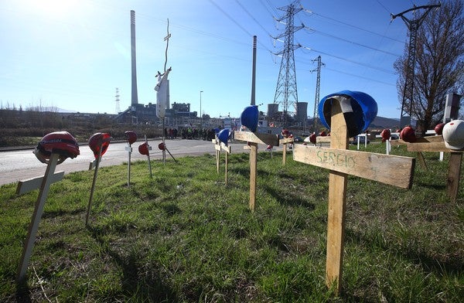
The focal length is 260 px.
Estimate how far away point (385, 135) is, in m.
6.641
